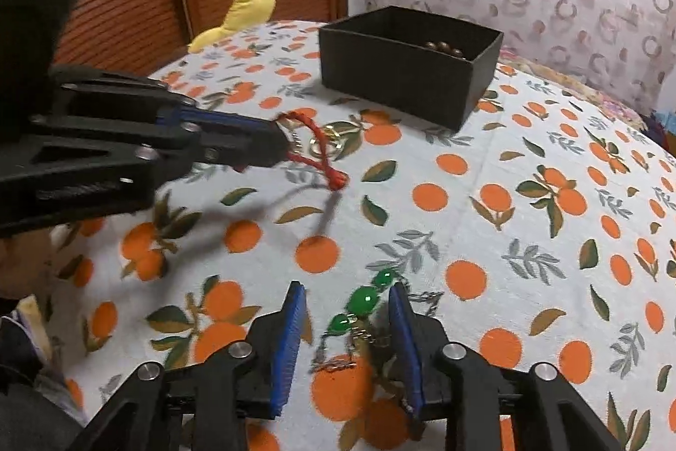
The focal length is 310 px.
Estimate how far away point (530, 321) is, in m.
0.119
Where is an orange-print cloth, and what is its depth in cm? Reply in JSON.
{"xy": [564, 238], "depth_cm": 14.9}
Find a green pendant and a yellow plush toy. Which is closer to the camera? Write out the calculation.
Green pendant: at (363, 299), depth: about 13.2 cm
Yellow plush toy: at (249, 9), depth: about 53.2 cm
Comparison: 13.2 < 53.2
Closer: green pendant
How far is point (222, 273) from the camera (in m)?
0.141
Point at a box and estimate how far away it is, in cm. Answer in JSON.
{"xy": [374, 56], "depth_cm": 20.8}
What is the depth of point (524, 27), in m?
1.460
